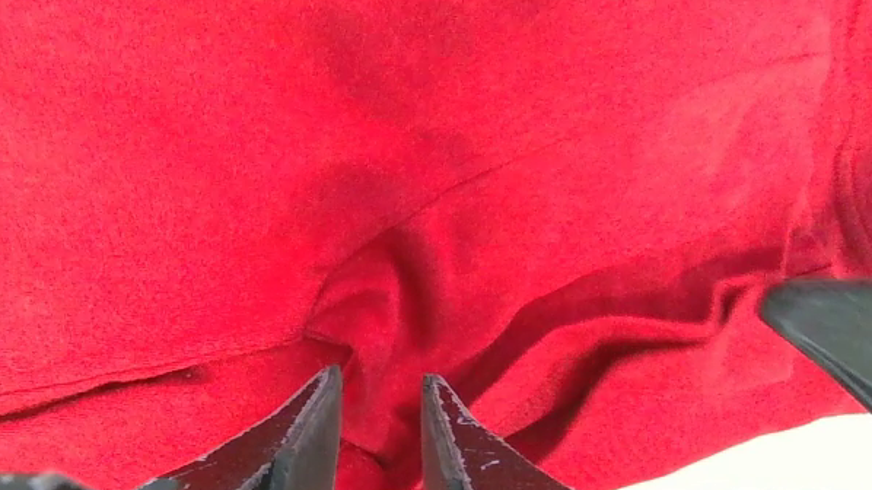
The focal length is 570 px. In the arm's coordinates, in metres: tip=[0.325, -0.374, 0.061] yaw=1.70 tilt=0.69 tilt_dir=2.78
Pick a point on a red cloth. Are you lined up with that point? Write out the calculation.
Red cloth: at (532, 183)
Spot straight below the gripper: (355, 356)
Gap right in the image ≈ 0.062 m
Gap up in the image ≈ 0.049 m
Image right, in the arm's axes = (cos(yaw), sin(yaw)) = (cos(1.70), sin(1.70)) = (-0.129, 0.992)
Image up, in the arm's axes = (-sin(yaw), cos(yaw)) = (-0.992, -0.129)
Move = gap right × image right + gap up × image up = 0.062 × (-0.129, 0.992) + 0.049 × (-0.992, -0.129) = (-0.057, 0.055) m
Goal = tip + move = (0.325, -0.374) + (-0.057, 0.055) = (0.268, -0.319) m
Length of the move = √((-0.057)² + 0.055²) = 0.079 m
Lined up (within 0.02 m)? 0.079 ≥ 0.02, so no
